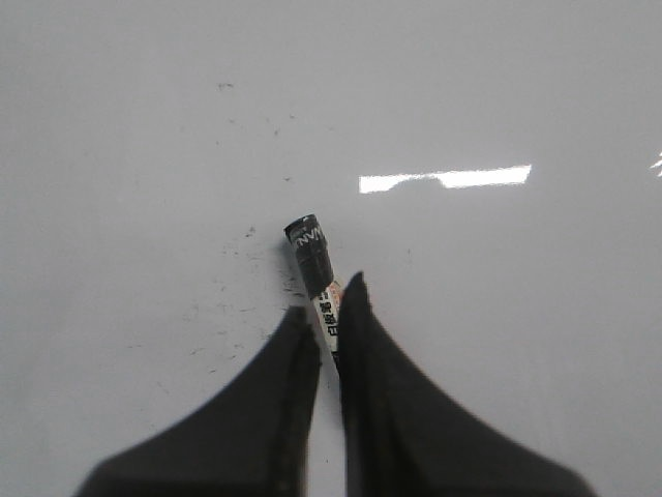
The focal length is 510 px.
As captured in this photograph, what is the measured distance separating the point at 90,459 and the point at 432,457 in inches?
13.10

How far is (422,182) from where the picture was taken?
12.88 inches

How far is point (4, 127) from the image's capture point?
323 millimetres

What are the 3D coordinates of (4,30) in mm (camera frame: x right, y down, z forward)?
(-208, -124, 324)

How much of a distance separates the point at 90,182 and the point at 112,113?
0.046 metres

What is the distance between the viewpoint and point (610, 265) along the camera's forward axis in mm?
328

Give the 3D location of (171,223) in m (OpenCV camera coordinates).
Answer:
(-0.102, -0.002, 0.324)

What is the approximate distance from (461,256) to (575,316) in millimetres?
82

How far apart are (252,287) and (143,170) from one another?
0.334 feet

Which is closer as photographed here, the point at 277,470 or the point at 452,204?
the point at 277,470

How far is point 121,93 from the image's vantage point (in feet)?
1.063

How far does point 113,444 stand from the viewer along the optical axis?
0.326 metres

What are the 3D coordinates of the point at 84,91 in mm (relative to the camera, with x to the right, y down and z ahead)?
(-157, -85, 323)

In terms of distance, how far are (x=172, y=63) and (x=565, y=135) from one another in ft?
0.839

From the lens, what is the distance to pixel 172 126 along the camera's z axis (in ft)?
1.064

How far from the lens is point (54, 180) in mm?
323

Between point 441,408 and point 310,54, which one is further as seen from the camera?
point 310,54

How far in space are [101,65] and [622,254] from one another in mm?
353

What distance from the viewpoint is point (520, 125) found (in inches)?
12.92

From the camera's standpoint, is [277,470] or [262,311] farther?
[262,311]

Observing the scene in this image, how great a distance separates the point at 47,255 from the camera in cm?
32.4
